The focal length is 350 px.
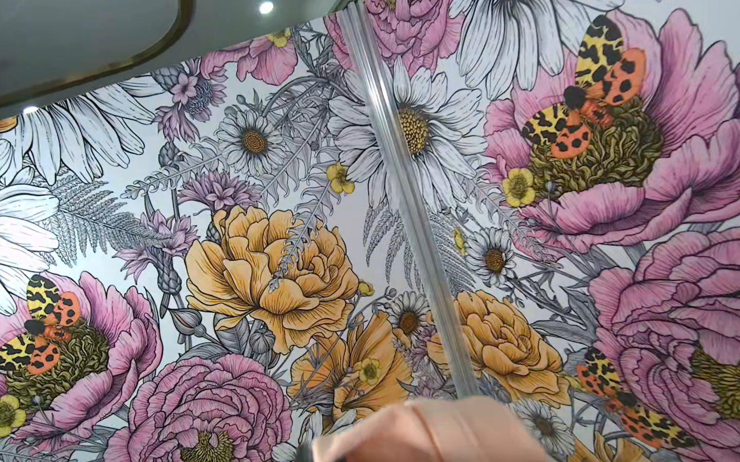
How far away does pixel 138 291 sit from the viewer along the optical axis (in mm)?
553

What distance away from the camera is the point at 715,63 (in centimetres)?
38.9

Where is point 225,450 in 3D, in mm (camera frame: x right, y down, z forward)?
(-291, 416, 630)

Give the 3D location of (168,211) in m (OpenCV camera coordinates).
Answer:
(-0.361, -0.032, 0.577)

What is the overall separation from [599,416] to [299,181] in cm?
66.4

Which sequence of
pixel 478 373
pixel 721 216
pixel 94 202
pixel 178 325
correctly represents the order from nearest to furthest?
pixel 721 216 → pixel 94 202 → pixel 178 325 → pixel 478 373

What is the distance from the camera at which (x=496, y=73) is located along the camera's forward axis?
1.849 ft

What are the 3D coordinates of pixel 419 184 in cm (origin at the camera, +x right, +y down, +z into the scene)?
(10.2, -8.9, 79.6)

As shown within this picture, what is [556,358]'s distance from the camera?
66.4 centimetres

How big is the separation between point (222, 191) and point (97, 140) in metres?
0.209

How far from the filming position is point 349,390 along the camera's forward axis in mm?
764

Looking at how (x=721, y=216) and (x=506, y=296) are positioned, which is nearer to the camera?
(x=721, y=216)

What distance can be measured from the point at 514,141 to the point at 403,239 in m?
0.317

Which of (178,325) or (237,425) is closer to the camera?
(178,325)

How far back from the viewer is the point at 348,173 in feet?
2.459

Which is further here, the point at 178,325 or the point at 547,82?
the point at 178,325

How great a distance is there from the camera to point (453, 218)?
2.455 feet

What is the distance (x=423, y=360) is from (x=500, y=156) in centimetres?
49.3

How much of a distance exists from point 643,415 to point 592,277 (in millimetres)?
214

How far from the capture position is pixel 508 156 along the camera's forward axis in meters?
0.596

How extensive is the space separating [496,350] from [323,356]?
38.5 cm

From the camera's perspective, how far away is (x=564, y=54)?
0.485m

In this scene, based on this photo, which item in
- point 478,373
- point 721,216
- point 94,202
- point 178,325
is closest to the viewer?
point 721,216
